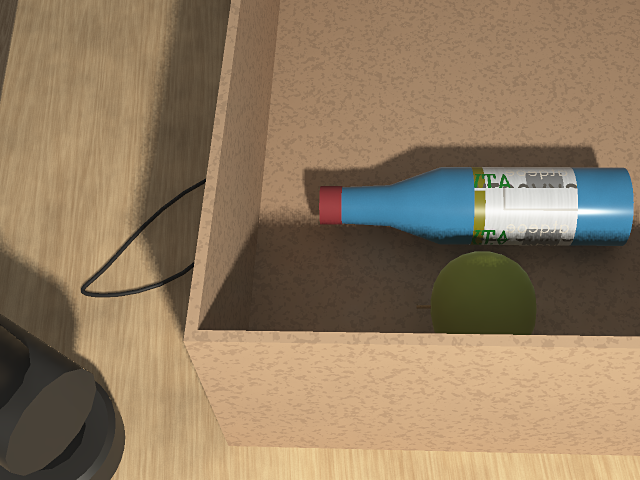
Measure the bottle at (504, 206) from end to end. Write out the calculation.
Actual size ≈ 23.1 cm
Opposite edges: (319, 206), (633, 206)
Size in pixels = 633 - 319 = 314 px
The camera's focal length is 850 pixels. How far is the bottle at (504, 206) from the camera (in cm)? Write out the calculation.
Distance from the camera = focal length * actual size / size in pixels = 850 * 23.1 / 314 = 62.5 cm
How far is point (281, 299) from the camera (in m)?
0.658
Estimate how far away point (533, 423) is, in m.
0.539
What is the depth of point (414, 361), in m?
0.467
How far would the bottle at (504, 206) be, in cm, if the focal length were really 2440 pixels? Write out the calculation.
Distance from the camera = focal length * actual size / size in pixels = 2440 * 23.1 / 314 = 179.5 cm
